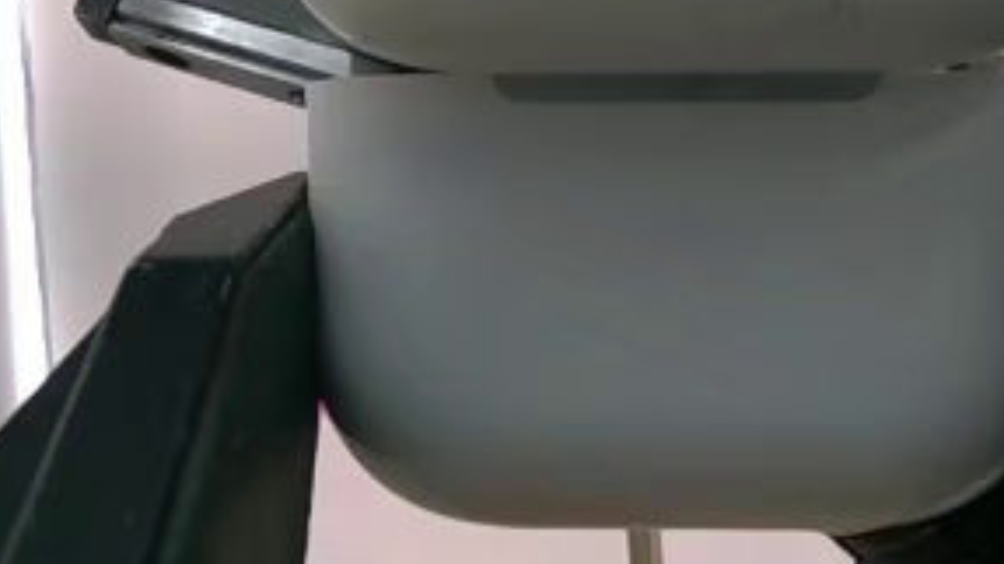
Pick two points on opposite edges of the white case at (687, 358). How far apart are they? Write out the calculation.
Actual size ≈ 2.8 cm
Opposite edges: (684, 100), (690, 527)
Apparent size = sqrt((690 - 684)^2 + (527 - 100)^2) = 427 px
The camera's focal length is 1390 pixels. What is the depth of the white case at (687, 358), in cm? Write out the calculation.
Distance from the camera = focal length * actual size / apparent size = 1390 * 2.8 / 427 = 9.1 cm
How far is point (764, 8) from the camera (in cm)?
7.8
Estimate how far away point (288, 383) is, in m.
0.087
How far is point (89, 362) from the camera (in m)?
0.071
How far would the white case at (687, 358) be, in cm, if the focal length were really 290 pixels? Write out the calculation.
Distance from the camera = focal length * actual size / apparent size = 290 * 2.8 / 427 = 1.9 cm
